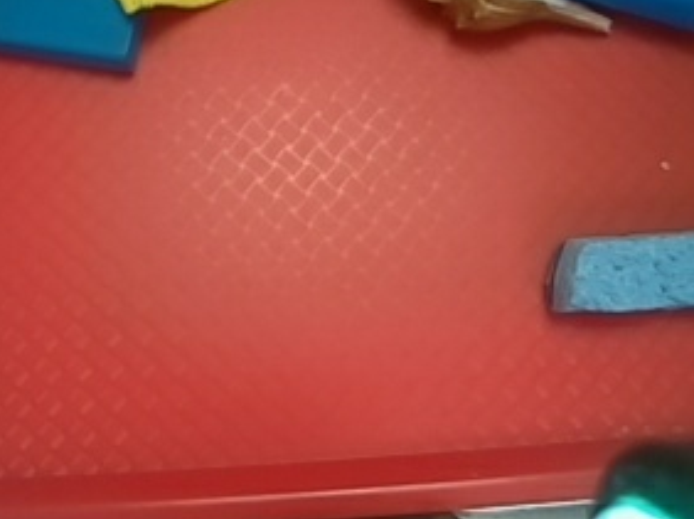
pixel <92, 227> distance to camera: 12 in
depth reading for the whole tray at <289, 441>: 11 in
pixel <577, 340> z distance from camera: 12 in
